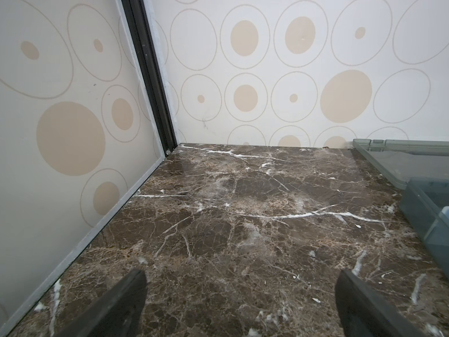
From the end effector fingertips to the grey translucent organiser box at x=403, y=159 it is 44 cm.
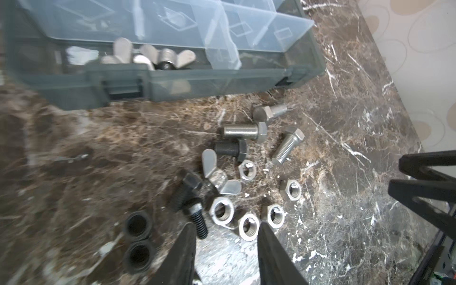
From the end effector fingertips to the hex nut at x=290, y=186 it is 13 cm.
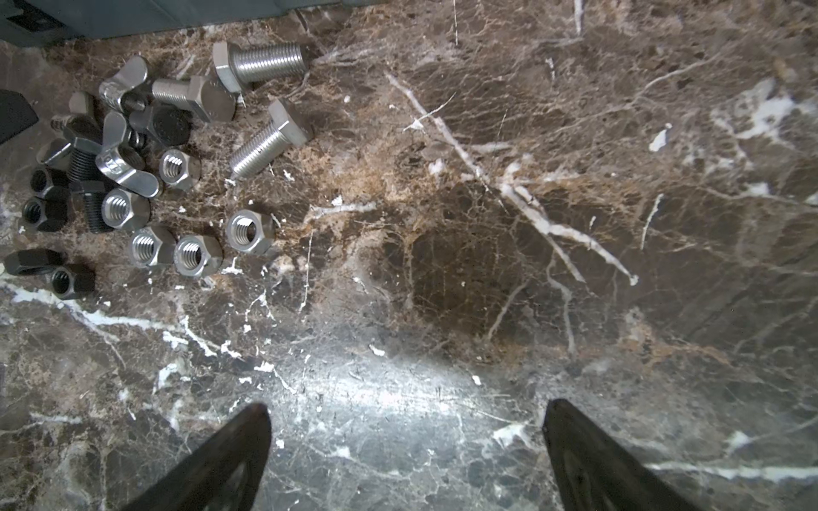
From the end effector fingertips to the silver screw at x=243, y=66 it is 20 cm.
